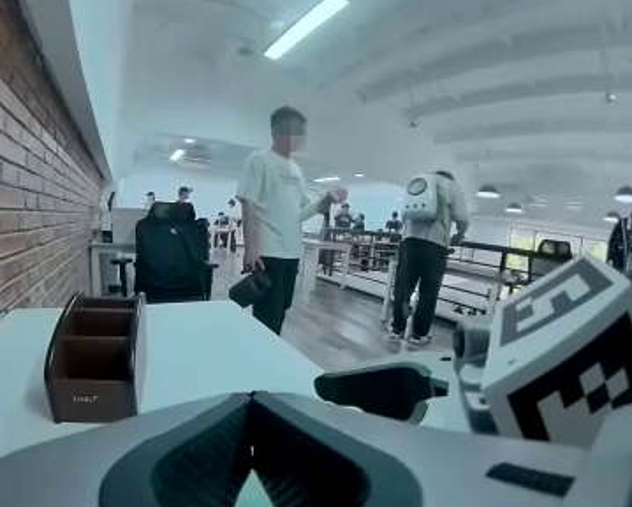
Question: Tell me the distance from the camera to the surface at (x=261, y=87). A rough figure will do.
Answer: 126 inches

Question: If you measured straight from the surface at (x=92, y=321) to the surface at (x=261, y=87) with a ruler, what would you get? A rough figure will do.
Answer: 149 inches

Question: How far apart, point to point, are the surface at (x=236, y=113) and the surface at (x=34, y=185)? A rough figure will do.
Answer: 120 inches

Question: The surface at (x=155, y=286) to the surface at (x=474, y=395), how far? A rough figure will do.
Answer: 69 inches

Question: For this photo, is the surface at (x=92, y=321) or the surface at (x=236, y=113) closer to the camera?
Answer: the surface at (x=92, y=321)

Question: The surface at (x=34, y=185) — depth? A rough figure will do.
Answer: 20 inches

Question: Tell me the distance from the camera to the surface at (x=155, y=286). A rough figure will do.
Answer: 58 inches

